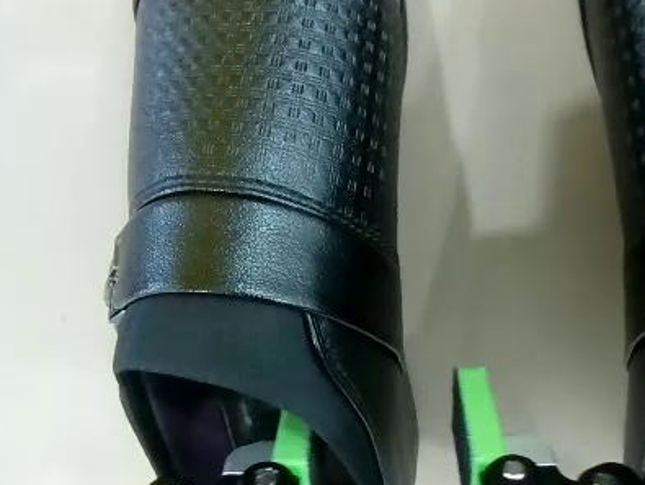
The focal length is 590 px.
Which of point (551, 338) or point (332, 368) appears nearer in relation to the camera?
point (332, 368)

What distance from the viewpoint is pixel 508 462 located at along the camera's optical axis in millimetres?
99

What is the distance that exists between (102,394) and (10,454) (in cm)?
11.4

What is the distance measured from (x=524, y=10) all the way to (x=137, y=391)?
0.496 feet

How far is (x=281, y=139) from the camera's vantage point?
12.0 cm

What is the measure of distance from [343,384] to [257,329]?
19 millimetres

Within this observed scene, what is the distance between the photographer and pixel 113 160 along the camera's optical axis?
0.733 ft

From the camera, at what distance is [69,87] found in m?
0.219

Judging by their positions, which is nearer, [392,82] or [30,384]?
[392,82]

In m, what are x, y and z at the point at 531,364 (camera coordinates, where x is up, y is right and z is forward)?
(-0.044, 0.074, 0.201)

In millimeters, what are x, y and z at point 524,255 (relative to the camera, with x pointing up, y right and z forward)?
(-4, 67, 189)

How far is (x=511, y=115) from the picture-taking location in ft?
0.578

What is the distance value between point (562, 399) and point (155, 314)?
0.156 meters

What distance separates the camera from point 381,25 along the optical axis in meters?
0.137

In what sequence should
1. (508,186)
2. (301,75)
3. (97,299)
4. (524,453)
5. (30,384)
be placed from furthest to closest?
(30,384) → (97,299) → (508,186) → (301,75) → (524,453)

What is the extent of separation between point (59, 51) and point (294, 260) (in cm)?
16.5

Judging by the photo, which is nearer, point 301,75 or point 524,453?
point 524,453

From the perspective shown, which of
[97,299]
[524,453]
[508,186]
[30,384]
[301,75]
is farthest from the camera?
[30,384]

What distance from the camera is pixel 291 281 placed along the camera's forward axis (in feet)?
0.367

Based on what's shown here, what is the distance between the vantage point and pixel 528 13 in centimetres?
16.5

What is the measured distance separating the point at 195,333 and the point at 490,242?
0.116 m

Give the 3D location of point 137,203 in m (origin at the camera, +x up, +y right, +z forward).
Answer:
(0.009, -0.041, 0.128)

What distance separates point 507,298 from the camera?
196 mm
